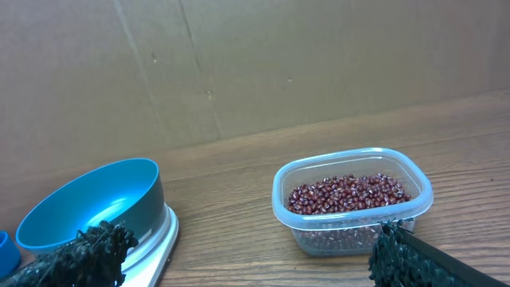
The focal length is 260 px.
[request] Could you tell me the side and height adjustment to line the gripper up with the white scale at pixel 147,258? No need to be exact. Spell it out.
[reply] left thirteen centimetres / down nineteen centimetres
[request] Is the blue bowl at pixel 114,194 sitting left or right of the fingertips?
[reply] left
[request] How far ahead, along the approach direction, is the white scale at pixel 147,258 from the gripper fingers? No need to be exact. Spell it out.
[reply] fifteen centimetres
